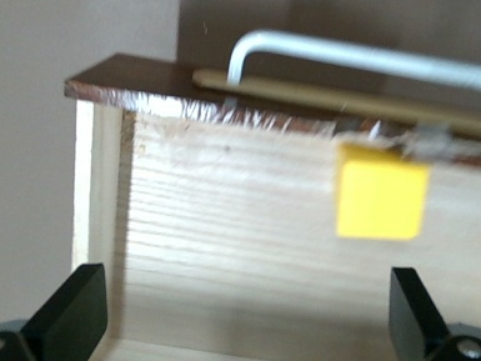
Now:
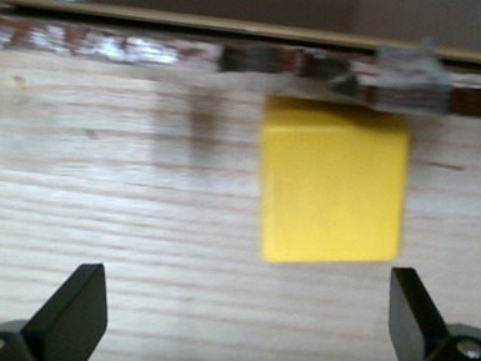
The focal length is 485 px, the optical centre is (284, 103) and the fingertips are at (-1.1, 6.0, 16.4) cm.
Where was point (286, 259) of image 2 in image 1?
[354, 234]
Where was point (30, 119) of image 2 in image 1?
[190, 138]
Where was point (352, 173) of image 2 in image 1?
[395, 190]
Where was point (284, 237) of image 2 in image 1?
[349, 224]
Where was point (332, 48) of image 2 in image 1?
[392, 121]
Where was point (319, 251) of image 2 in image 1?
[369, 232]
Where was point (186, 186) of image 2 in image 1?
[283, 184]
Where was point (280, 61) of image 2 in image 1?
[361, 129]
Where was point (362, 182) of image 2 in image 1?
[400, 196]
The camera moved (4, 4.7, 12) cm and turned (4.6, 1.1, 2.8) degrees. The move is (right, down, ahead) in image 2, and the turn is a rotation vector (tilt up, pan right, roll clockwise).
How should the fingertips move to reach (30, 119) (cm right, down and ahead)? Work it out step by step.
In image 1: (190, 138)
Lens distortion: small
Corrected for the turn = (190, 138) rotated by (-4.6, -1.1, -2.8) degrees = (182, 183)
Disparity in x = 182 - 30 = 152 px
Pixels from centre = 182 - 284 = -102 px
Depth = (focal length * move right - pixels from centre * move ahead) / disparity = (485 * 4 - (-102) * 12) / 152 = (1940 - (-1224)) / 152 = 3164 / 152 = 20.8 cm
Right of the camera = (x - centre x) * depth / focal length = (30 - 284) * 20.8 / 485 = -10.9 cm
Down from the camera = (y - centre y) * depth / focal length = (119 - 103) * 20.8 / 485 = 0.7 cm
Offset = (right, down, depth) - fingertips = (-10.9, 0.7, 20.8) - (-1.1, 6.0, 16.4) = (-9.8, -5.3, 4.4) cm
Would the fingertips close on that exact spot? no
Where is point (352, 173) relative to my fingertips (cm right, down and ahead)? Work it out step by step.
In image 1: (395, 190)
Lens distortion: small
Corrected for the turn = (395, 190) rotated by (-4.6, -1.1, -2.8) degrees = (392, 225)
Disparity in y = 225 - 173 = 52 px
Pixels from centre = 225 - 103 = 122 px
Depth = (focal length * move down - pixels from centre * move ahead) / disparity = (485 * 4.7 - 122 * 12) / 52 = (2279.5 - 1464) / 52 = 815.5 / 52 = 15.7 cm
Right of the camera = (x - centre x) * depth / focal length = (352 - 284) * 15.7 / 485 = 2.2 cm
Down from the camera = (y - centre y) * depth / focal length = (173 - 103) * 15.7 / 485 = 2.3 cm
Offset = (right, down, depth) - fingertips = (2.2, 2.3, 15.7) - (-1.1, 6.0, 16.4) = (3.3, -3.7, -0.7) cm
Would the fingertips close on that exact spot? no
